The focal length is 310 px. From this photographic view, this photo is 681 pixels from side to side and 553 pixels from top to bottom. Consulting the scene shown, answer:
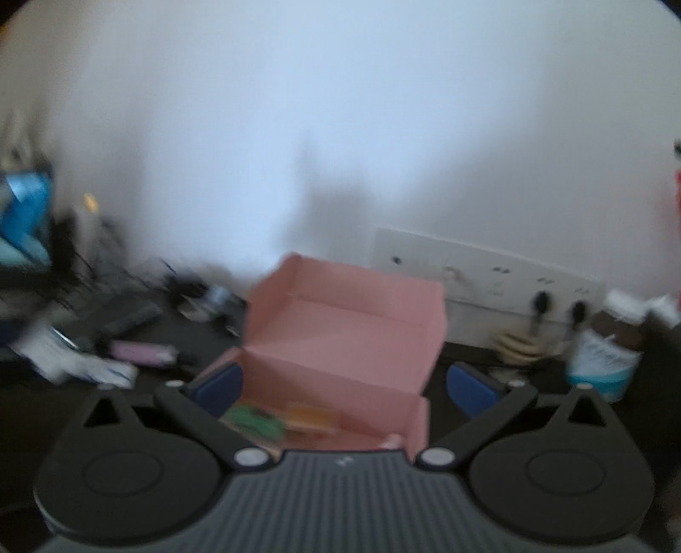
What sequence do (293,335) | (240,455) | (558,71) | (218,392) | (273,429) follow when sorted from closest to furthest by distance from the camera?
(240,455) → (218,392) → (273,429) → (293,335) → (558,71)

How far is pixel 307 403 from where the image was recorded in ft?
0.916

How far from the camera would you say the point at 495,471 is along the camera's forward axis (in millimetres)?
48

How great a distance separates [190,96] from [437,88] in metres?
0.465

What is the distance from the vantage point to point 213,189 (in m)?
0.527

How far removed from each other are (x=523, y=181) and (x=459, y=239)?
15.0 cm

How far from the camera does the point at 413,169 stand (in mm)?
458

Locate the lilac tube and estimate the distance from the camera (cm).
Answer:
(141, 353), 30.6 cm

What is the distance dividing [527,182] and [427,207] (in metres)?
0.178

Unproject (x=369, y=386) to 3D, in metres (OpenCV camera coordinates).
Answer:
(0.023, 0.083, 0.261)

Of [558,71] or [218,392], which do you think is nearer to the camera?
[218,392]

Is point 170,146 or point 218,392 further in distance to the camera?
point 170,146

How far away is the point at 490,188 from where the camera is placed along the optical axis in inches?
17.35

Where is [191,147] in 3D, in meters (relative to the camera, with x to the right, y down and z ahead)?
(-0.292, -0.274, 0.513)

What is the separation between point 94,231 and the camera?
1.869 feet

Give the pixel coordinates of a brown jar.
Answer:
(609,353)

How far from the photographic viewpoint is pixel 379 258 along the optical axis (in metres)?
0.497

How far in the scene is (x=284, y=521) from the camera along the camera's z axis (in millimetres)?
39

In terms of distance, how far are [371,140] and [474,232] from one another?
21.9cm
